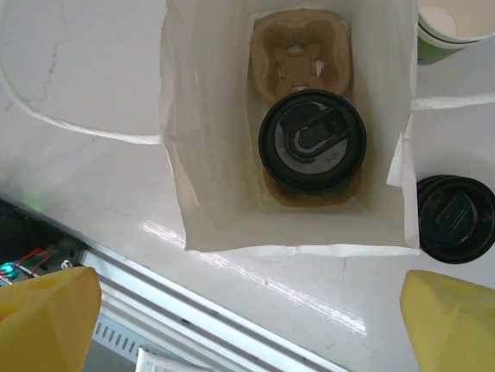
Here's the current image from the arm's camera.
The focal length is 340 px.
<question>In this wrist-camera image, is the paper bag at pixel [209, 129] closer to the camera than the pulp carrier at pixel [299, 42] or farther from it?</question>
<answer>closer</answer>
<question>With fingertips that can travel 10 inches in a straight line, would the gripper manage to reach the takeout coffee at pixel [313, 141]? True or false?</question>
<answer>true</answer>
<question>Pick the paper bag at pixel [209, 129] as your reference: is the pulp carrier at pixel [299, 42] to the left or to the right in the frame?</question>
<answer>right</answer>
